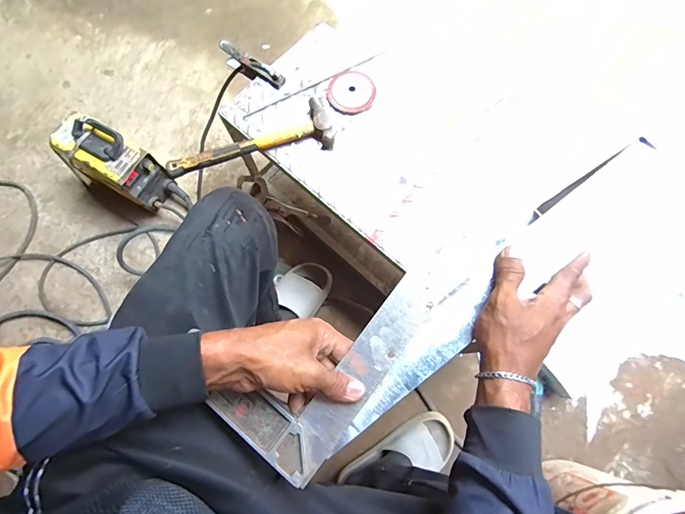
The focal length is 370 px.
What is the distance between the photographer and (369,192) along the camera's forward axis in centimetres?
68.2

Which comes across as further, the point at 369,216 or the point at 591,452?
the point at 591,452

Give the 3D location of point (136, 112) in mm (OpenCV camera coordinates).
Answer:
(-608, -426, 1095)

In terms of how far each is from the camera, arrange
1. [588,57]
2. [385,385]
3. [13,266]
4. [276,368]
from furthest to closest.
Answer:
[588,57] → [13,266] → [385,385] → [276,368]

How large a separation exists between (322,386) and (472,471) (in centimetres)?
14.1

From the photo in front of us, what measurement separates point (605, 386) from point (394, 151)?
73.9 cm

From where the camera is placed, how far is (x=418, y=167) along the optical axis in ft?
2.27

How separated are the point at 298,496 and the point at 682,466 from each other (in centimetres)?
95.8

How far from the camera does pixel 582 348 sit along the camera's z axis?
0.91 meters

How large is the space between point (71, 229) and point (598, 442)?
1407mm

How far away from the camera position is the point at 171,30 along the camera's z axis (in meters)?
1.18

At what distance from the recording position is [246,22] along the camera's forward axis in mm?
1181

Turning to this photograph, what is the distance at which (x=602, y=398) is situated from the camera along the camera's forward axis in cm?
86.5

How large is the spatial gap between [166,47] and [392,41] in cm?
73.3

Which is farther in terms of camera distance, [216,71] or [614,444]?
[216,71]

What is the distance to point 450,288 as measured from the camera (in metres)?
0.37

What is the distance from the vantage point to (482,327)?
343mm

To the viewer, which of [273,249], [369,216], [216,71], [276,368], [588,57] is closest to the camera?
[276,368]

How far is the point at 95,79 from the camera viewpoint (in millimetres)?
1121

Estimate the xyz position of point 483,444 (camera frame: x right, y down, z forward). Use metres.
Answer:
(0.118, 0.156, 0.310)

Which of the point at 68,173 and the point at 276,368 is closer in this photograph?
the point at 276,368

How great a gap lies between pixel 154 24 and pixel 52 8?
346mm

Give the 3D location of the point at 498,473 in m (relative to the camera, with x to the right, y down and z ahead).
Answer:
(0.122, 0.169, 0.289)
